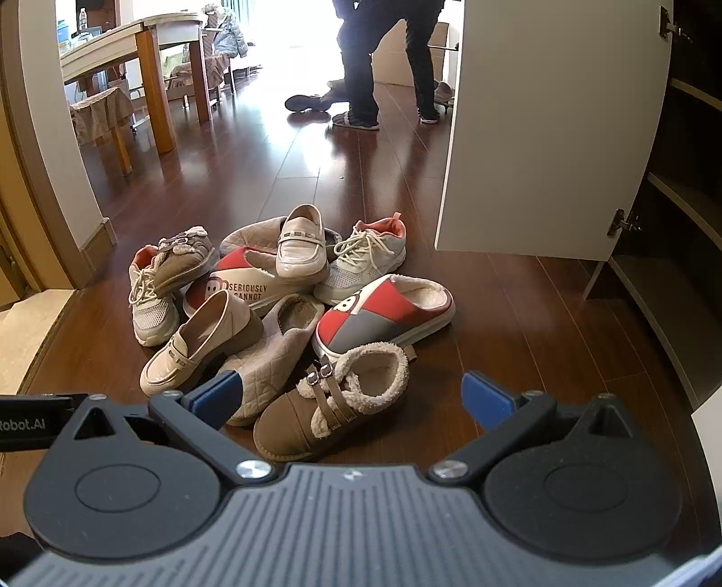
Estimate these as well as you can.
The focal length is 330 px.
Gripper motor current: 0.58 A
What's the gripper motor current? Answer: The gripper motor current is 0.58 A.
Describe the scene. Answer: A pile of mixed shoes and slippers lies on a dark wooden floor in front of a two-fingered gripper. An open cabinet with shelves is on the right. In the background are a table and a person in dark trousers, seen from about the waist down.
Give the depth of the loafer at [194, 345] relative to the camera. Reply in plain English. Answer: The loafer at [194, 345] lies at roughly 49.8 centimetres from the camera.
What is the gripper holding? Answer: Nothing, it's open
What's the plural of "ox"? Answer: Oxen
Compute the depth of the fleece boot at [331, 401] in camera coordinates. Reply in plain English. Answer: The camera is separated from the fleece boot at [331, 401] by 39.8 centimetres.
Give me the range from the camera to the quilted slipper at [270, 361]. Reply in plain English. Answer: Looking through the camera, the quilted slipper at [270, 361] is about 45.1 centimetres away.
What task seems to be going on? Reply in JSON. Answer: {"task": "tidying up shoes, probably into the open cabinet"}
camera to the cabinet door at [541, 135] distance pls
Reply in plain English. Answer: The z-distance from the camera to the cabinet door at [541, 135] is 41.8 centimetres.
